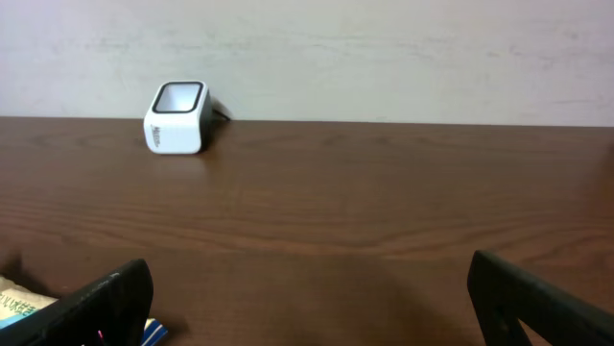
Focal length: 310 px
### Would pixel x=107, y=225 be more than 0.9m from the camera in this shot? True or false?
false

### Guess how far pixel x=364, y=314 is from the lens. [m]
Close to 0.260m.

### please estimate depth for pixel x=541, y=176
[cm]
Looks like 43.5cm.

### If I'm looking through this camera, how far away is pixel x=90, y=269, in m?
Roughly 0.303m from the viewpoint.

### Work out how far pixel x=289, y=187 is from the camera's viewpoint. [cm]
Looks like 41.8cm.

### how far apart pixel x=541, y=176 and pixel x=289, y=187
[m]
0.356m or so.

